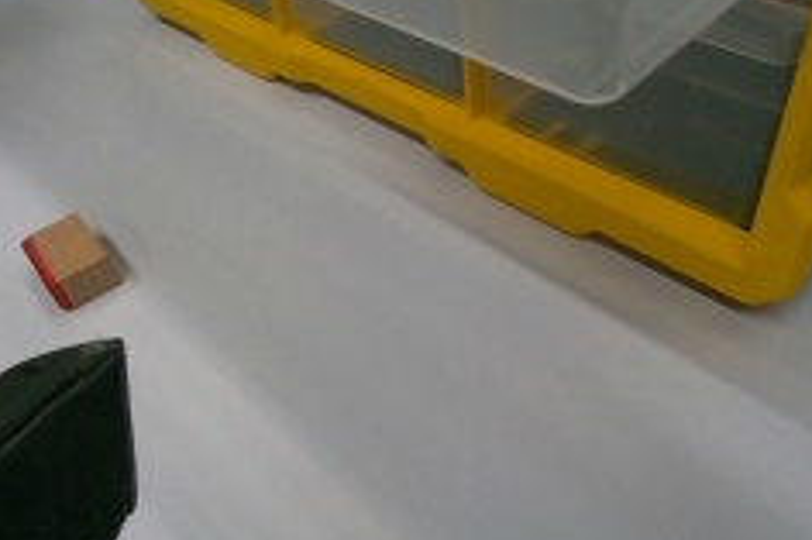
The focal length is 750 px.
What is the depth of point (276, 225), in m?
0.307
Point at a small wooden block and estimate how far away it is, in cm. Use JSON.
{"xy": [77, 266], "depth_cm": 27.8}
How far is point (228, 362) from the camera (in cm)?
26.1
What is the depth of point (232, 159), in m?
0.339
